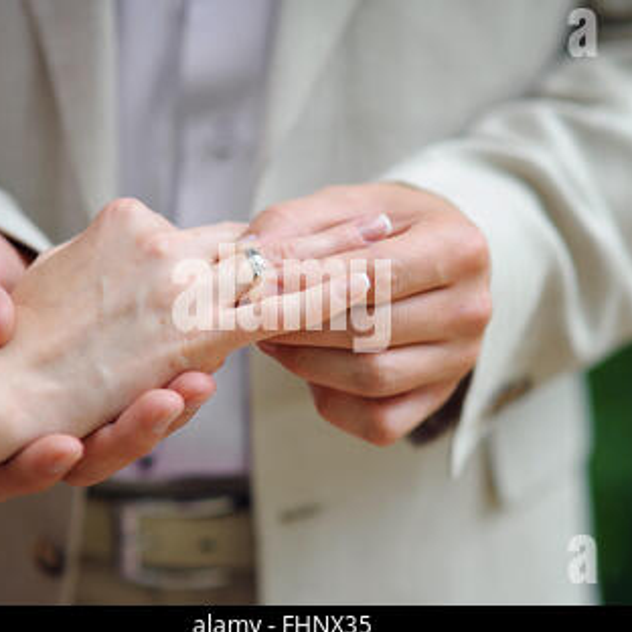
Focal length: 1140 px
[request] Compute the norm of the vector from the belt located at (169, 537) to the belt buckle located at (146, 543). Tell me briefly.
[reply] The distance is about 12 millimetres.
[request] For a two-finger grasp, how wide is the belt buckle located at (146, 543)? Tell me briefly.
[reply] Roughly 61 millimetres.
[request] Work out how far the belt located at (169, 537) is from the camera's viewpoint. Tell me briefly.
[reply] I'd say 602 millimetres.
